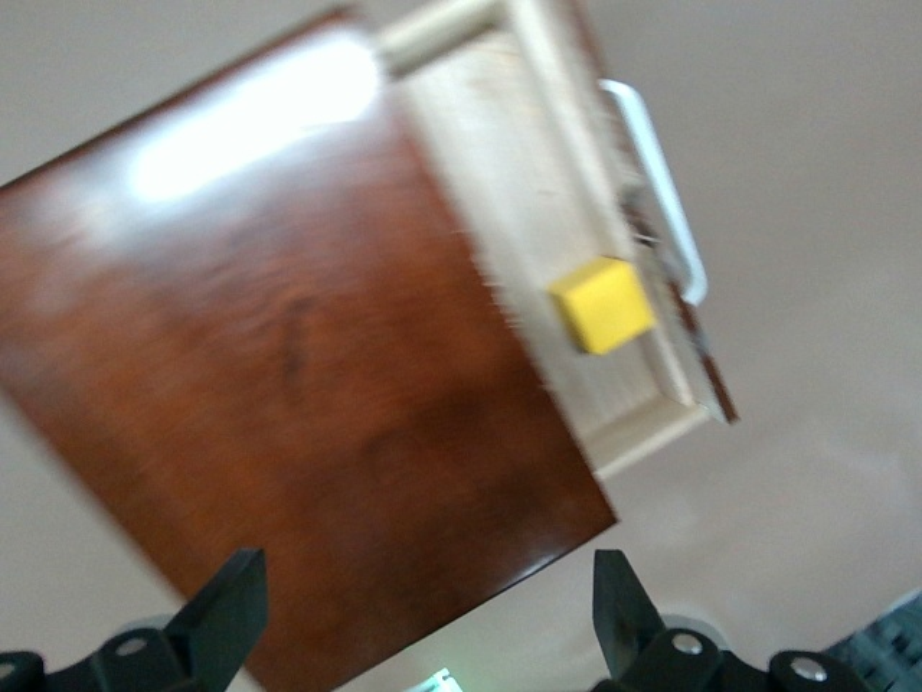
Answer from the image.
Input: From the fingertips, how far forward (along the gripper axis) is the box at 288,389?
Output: 14.9 centimetres.
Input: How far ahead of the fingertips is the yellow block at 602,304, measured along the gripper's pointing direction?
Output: 22.9 centimetres.
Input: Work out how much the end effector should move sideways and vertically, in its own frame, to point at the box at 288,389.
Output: 8.8 centimetres to the left, 2.8 centimetres up.
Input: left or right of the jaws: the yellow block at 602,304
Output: Right.
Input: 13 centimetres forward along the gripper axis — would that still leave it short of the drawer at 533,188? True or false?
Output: True.
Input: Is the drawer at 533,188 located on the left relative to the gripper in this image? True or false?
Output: False.
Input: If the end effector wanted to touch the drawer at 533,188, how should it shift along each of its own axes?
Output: 5.8 centimetres to the right, 15.6 centimetres up, 24.0 centimetres forward.
